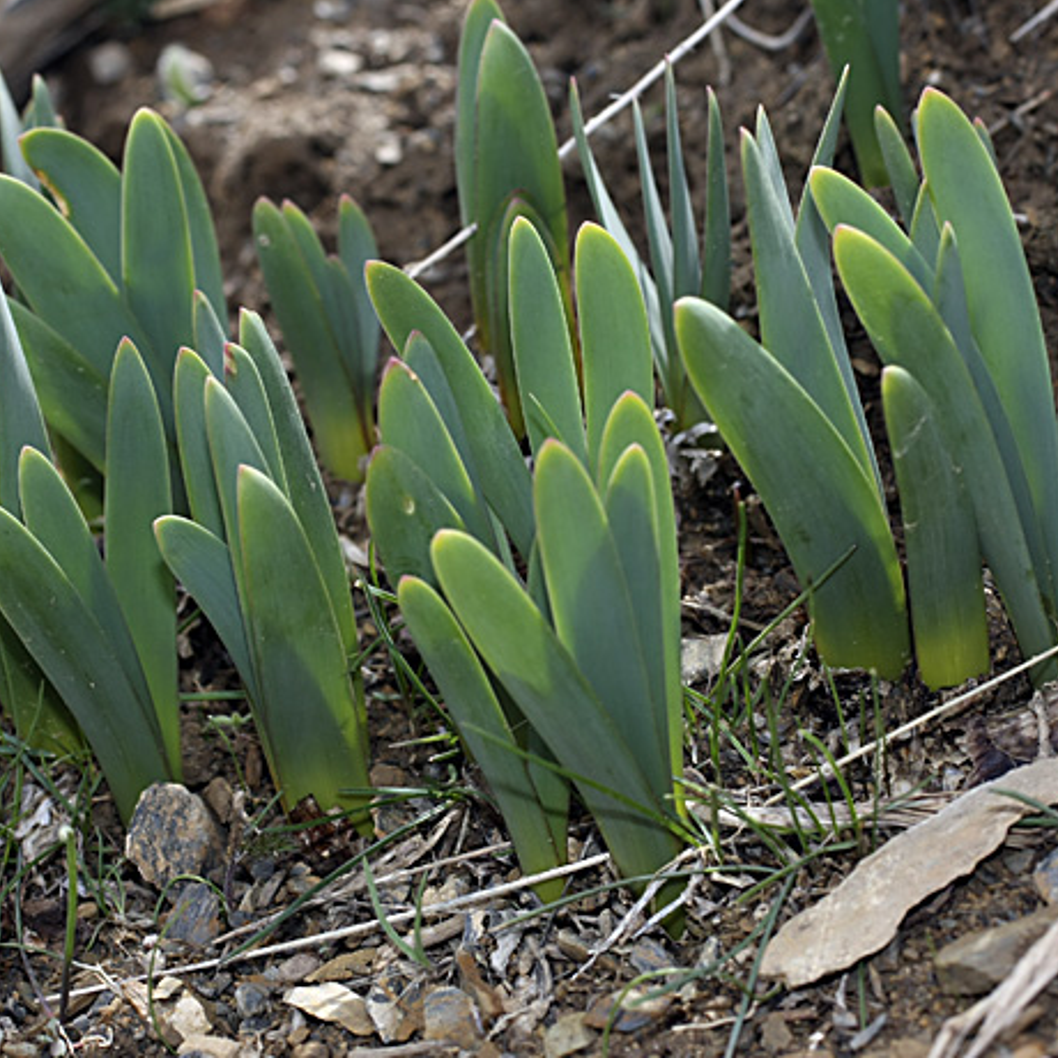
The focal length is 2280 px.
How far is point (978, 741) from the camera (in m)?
0.618
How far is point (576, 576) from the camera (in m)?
0.545
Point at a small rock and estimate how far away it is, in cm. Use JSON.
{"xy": [987, 955], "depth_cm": 55.2}
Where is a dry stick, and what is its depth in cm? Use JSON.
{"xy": [640, 83], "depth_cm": 80.3}
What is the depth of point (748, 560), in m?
0.718
